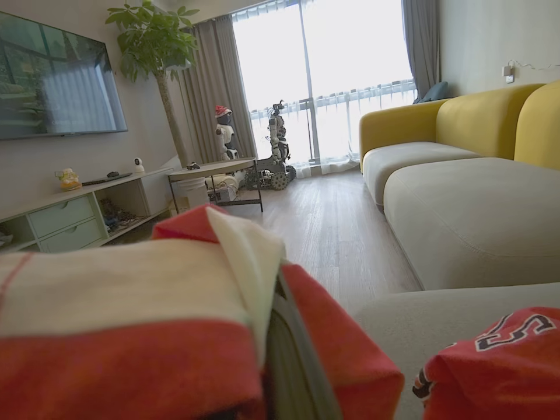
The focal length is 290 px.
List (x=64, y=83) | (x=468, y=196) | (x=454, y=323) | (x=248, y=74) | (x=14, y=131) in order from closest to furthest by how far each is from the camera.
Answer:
(x=454, y=323), (x=468, y=196), (x=14, y=131), (x=64, y=83), (x=248, y=74)

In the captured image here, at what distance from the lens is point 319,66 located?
3698 mm

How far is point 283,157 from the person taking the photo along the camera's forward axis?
3398 millimetres

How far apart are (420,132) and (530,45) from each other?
3.029ft

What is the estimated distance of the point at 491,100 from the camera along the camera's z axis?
5.388 feet

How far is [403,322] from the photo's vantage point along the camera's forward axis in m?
0.440

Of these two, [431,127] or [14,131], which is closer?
[14,131]

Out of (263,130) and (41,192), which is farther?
(263,130)

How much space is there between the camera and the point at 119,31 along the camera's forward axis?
2.658m

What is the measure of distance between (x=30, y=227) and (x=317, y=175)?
10.036 ft

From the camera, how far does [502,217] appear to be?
2.413 feet

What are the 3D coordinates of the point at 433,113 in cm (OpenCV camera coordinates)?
(127.3, -80.5, 253.6)

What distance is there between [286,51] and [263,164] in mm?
1580

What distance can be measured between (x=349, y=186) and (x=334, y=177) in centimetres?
60.4

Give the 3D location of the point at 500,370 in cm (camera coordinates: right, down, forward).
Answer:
(16.0, 11.7, 22.3)

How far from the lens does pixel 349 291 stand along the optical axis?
1152 mm

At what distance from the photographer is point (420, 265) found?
946 mm

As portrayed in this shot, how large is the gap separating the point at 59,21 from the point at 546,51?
3.215 metres

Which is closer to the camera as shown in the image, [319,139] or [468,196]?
[468,196]

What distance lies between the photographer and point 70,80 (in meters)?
1.999

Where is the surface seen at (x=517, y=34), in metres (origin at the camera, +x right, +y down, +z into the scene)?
(1.480, -1.102, 1.896)

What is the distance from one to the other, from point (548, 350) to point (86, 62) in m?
2.917

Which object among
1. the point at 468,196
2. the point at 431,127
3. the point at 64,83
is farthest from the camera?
the point at 431,127
